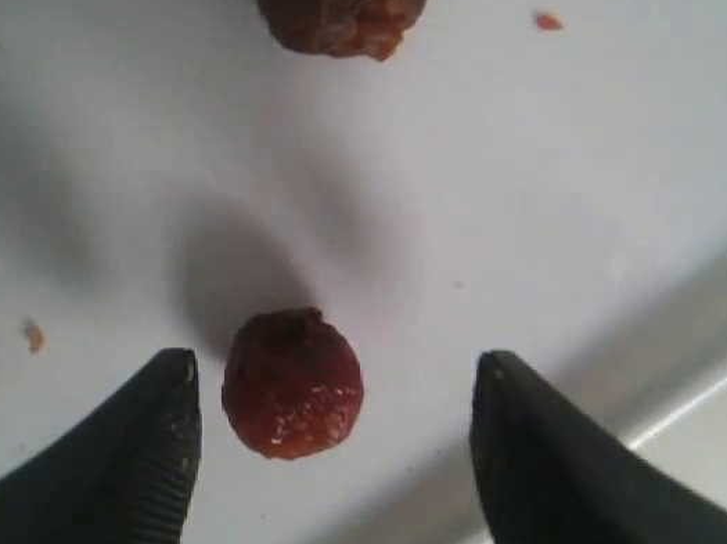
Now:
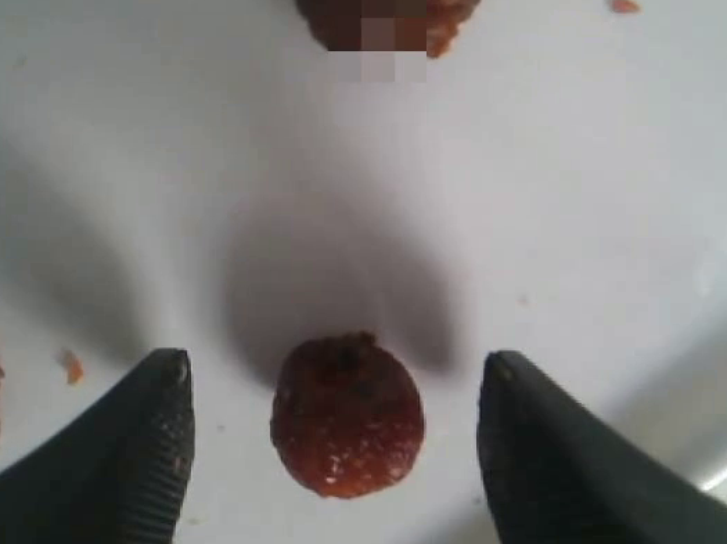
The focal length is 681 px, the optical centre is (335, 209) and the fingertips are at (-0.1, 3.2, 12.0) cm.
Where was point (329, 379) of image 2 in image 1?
[278, 350]
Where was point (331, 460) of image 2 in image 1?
[277, 422]
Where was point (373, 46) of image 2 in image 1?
[326, 48]
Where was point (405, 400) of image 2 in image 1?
[346, 369]
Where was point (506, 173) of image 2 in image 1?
[444, 166]
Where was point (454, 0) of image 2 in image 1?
[399, 11]
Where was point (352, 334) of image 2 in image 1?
[300, 309]
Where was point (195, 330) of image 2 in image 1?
[154, 304]
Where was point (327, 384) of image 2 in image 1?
[276, 354]
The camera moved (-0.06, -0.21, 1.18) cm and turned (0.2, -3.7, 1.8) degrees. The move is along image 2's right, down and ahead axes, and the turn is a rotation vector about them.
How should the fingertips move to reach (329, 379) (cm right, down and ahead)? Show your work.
Match in image 1: (278, 350)
Lens distortion: small
Corrected for the turn = (278, 350) rotated by (-0.2, 3.7, -1.8) degrees = (327, 353)
Parallax in y = 353 - 379 = -26 px
Pixels from centre = 353 - 209 = 144 px
Depth = (focal length * move down - pixels from centre * move ahead) / parallax = (681 * (-0.21) - 144 * 1.18) / (-26) = (-143.01 - 169.92) / (-26) = -312.93 / (-26) = 12.0 cm
Right of the camera = (x - centre x) * depth / focal length = (329 - 335) * 12.0 / 681 = -0.1 cm
Down from the camera = (y - centre y) * depth / focal length = (379 - 209) * 12.0 / 681 = 3.0 cm
From the fingertips = (right, down, depth) - fingertips = (-0.1, 3.0, 12.0) - (-0.1, 3.2, 12.0) = (0.0, -0.2, 0.0) cm
Between the fingers? yes
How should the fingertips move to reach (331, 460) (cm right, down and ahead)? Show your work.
Match in image 1: (277, 422)
Lens distortion: small
Corrected for the turn = (277, 422) rotated by (-0.2, 3.7, -1.8) degrees = (328, 425)
Parallax in y = 425 - 460 = -35 px
Pixels from centre = 425 - 209 = 216 px
Depth = (focal length * move down - pixels from centre * move ahead) / parallax = (681 * (-0.21) - 216 * 1.18) / (-35) = (-143.01 - 254.88) / (-35) = -397.89 / (-35) = 11.4 cm
Right of the camera = (x - centre x) * depth / focal length = (331 - 335) * 11.4 / 681 = -0.1 cm
Down from the camera = (y - centre y) * depth / focal length = (460 - 209) * 11.4 / 681 = 4.2 cm
From the fingertips = (right, down, depth) - fingertips = (-0.1, 4.2, 11.4) - (-0.1, 3.2, 12.0) = (0.0, 1.0, -0.6) cm
Between the fingers? yes
